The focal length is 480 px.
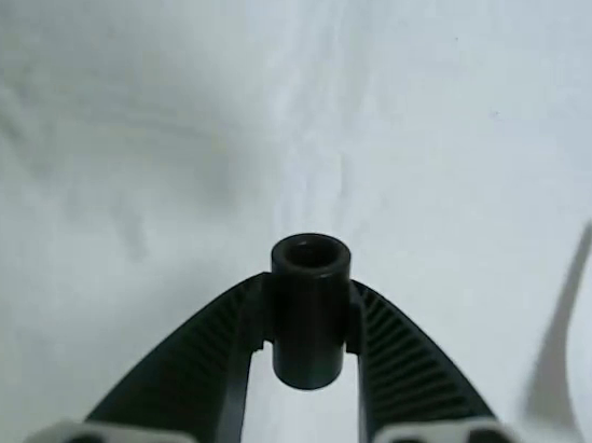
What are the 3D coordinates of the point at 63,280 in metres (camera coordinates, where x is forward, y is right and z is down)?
(0.180, -0.083, 0.021)

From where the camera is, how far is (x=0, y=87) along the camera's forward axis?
0.537 feet

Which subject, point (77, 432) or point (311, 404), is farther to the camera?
point (311, 404)

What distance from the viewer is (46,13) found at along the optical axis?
0.158m

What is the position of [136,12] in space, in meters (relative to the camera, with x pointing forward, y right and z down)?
(0.159, -0.051, -0.067)

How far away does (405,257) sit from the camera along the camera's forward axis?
0.180m

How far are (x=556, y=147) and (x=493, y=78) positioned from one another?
0.114ft

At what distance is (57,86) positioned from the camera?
164mm

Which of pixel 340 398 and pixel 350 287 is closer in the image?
pixel 350 287

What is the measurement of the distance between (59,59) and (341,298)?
0.119 m

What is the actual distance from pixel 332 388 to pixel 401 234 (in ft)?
0.224

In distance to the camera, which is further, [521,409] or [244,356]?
[521,409]

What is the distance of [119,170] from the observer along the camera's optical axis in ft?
0.560

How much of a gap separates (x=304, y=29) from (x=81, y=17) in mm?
71

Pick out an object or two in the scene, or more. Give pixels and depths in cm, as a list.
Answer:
- black held sleeve (308, 341): 12.6 cm

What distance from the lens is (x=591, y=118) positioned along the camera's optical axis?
0.168 meters

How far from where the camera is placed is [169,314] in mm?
184

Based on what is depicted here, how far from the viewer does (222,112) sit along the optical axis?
16.7 cm
